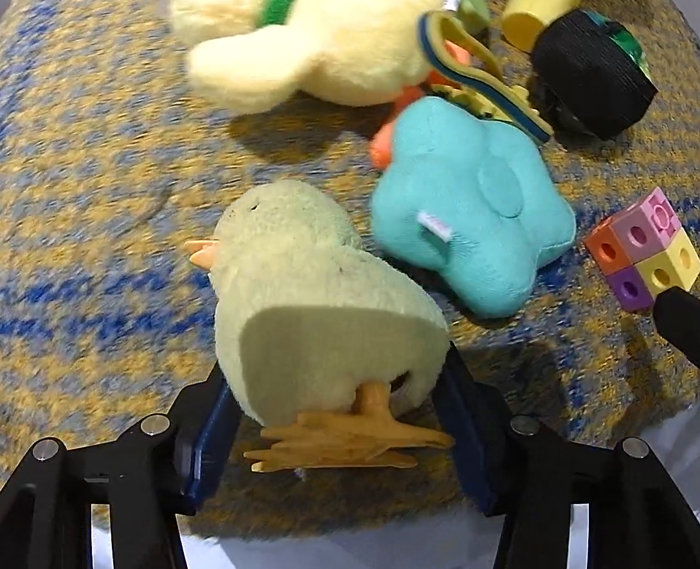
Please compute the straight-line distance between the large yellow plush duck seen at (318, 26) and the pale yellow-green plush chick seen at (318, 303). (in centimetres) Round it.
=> roughly 9 centimeters
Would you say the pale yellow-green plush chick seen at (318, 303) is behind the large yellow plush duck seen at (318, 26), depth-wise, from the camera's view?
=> no
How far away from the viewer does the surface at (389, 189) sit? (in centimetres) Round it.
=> roughly 11 centimeters
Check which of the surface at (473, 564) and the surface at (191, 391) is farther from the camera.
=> the surface at (473, 564)
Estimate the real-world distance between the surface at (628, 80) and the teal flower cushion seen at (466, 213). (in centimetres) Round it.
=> roughly 9 centimeters
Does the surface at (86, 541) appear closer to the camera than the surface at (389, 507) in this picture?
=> yes
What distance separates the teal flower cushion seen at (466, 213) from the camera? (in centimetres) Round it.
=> roughly 11 centimeters
